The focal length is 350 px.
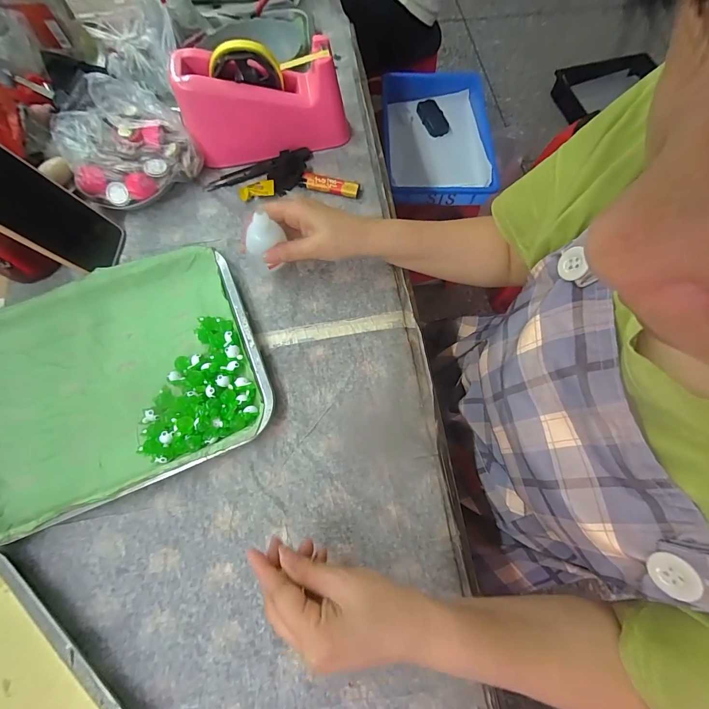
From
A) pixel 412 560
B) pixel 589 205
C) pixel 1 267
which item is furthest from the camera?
pixel 1 267

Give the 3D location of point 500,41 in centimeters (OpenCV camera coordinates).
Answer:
(64.3, -138.4, 153.5)

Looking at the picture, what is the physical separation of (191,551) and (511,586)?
38.1 cm

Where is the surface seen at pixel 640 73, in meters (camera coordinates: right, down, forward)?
(1.170, -1.152, 1.423)

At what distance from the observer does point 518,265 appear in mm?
398

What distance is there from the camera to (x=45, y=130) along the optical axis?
43.5 centimetres

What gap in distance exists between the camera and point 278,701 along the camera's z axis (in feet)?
0.951

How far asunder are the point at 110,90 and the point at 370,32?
78.0cm

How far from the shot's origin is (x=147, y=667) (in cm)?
29.8

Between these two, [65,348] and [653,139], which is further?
[65,348]

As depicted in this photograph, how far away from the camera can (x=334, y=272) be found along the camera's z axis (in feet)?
1.378

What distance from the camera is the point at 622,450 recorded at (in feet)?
0.698

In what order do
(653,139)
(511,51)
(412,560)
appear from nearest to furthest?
1. (653,139)
2. (412,560)
3. (511,51)

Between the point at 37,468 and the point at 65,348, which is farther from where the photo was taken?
the point at 65,348

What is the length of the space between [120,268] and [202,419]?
20.7 centimetres

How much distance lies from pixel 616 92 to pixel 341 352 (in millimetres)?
1838

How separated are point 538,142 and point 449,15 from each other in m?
0.738

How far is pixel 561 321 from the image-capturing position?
253 mm

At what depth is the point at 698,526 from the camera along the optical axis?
0.191m

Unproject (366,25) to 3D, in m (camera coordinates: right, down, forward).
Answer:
(0.031, -0.823, 0.870)

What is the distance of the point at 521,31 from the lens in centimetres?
156.5

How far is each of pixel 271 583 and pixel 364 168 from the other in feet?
1.547

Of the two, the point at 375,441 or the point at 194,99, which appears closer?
the point at 375,441
